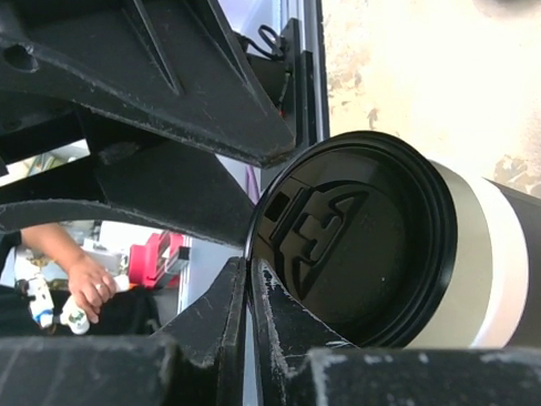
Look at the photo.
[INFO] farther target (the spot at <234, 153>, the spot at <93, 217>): the spot at <93, 217>
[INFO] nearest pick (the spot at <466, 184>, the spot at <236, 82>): the spot at <236, 82>
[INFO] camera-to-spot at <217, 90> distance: 134 mm
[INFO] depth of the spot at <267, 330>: 83 mm
